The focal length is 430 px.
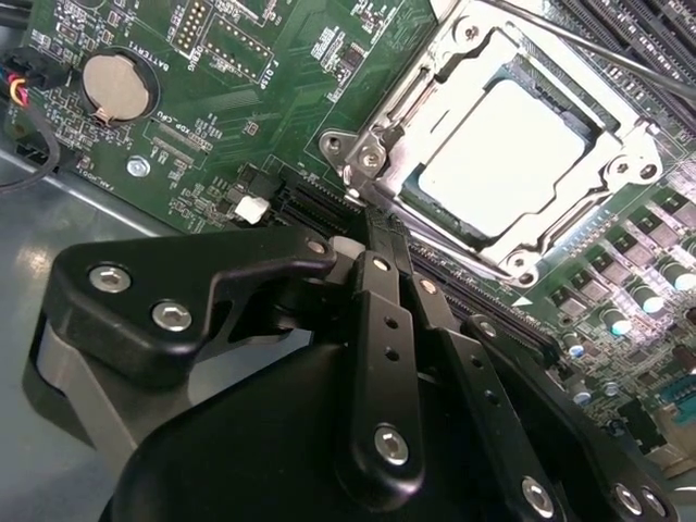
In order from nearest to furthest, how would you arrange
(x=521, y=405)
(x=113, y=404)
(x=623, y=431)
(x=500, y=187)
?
1. (x=113, y=404)
2. (x=521, y=405)
3. (x=500, y=187)
4. (x=623, y=431)

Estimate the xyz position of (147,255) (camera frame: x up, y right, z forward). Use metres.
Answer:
(0.001, -0.037, 0.081)

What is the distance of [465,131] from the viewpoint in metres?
0.134

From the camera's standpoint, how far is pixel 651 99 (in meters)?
0.135

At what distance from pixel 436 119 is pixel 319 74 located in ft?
0.129

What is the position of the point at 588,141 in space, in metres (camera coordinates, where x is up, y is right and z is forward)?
(0.038, 0.078, 0.138)

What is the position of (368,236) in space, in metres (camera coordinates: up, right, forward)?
(0.007, 0.007, 0.133)

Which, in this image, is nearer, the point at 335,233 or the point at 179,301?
the point at 179,301

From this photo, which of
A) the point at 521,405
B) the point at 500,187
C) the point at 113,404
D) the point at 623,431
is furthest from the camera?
the point at 623,431

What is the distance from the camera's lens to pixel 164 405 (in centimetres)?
6.7

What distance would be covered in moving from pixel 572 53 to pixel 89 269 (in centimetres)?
13.9

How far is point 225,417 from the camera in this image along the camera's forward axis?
0.207 ft

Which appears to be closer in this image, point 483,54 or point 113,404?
point 113,404

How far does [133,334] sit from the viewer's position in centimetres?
6.5

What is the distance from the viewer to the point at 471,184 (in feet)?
0.473

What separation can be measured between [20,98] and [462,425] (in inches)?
5.68

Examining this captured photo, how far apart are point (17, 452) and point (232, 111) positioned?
21.5cm

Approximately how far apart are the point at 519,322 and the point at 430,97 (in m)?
0.103

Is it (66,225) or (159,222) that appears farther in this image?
(159,222)

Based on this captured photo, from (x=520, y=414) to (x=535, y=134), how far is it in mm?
85

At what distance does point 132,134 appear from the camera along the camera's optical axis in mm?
146

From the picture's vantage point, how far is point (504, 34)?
0.122m

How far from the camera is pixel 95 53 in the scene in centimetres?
12.8
